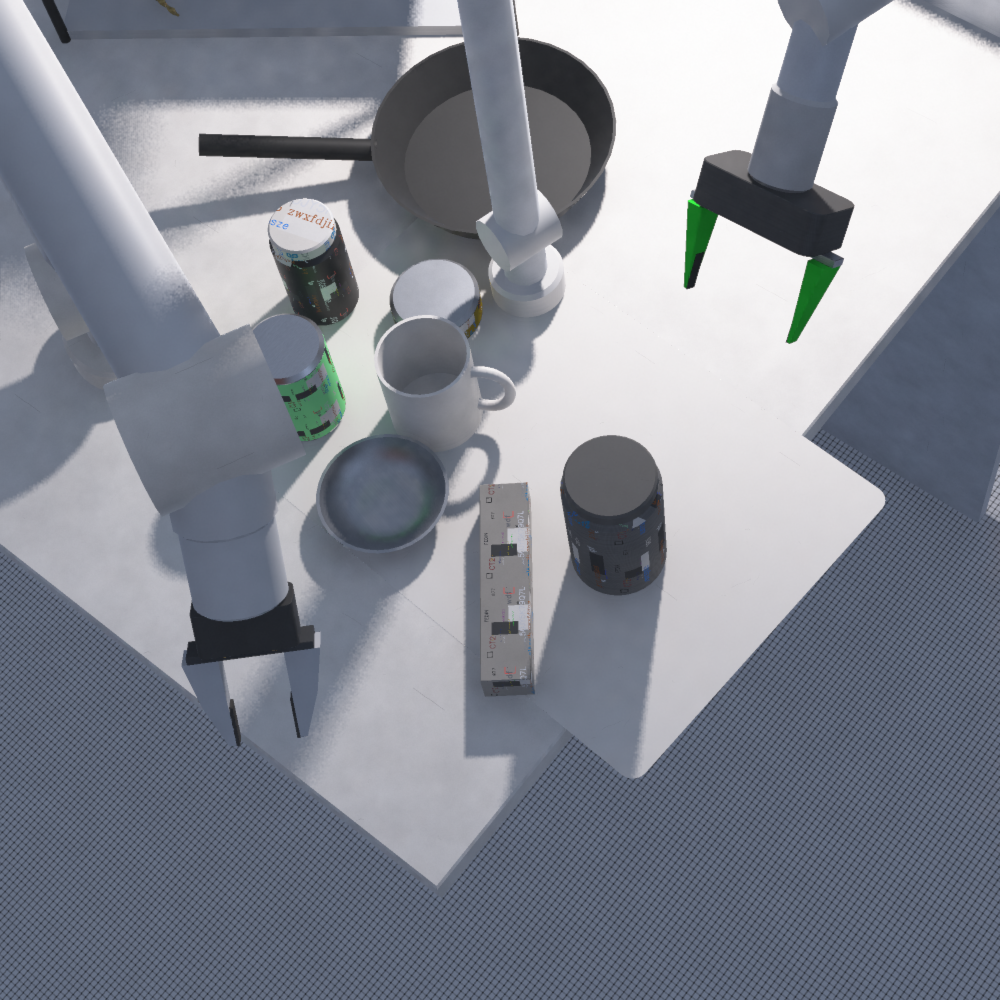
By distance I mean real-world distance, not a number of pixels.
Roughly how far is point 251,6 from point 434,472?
1.990 ft

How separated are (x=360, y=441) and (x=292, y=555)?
0.392 feet

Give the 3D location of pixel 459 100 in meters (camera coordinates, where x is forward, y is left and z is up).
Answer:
(1.837, 0.041, 0.404)

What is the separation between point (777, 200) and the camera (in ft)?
4.039

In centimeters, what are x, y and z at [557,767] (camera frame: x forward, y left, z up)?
(250.3, -7.9, -36.8)

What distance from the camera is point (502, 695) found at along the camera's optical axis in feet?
5.050

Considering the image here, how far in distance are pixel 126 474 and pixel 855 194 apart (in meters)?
0.738

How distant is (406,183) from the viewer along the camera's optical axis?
5.889 feet

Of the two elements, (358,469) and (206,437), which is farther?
(358,469)

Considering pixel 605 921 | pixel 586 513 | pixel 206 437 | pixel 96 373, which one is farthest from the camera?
pixel 605 921

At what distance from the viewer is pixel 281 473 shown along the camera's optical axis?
5.461 ft

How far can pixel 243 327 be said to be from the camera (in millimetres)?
1157

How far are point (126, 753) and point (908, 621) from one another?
3.672 feet

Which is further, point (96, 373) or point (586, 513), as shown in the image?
point (96, 373)

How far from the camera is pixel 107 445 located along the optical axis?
169.9cm

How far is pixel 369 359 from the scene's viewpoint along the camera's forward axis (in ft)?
5.614

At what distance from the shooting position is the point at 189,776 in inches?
100.60
